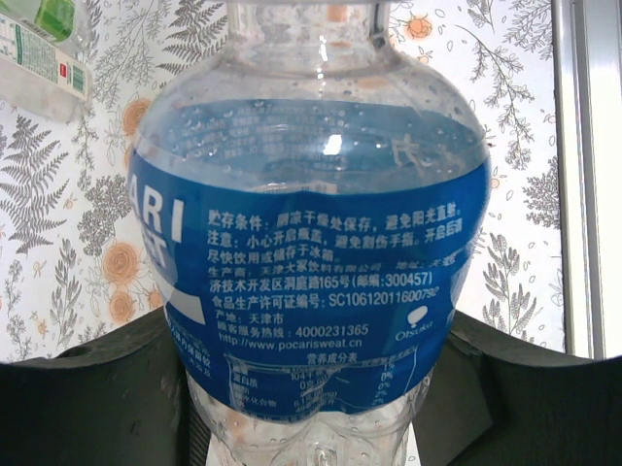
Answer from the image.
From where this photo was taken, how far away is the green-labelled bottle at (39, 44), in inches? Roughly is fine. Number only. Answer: 14
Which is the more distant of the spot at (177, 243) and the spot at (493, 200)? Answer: spot at (493, 200)
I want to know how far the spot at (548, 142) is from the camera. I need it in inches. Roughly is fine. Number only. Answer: 11
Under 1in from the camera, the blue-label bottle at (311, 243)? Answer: No.
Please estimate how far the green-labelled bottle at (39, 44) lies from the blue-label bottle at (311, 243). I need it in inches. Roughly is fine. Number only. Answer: 17
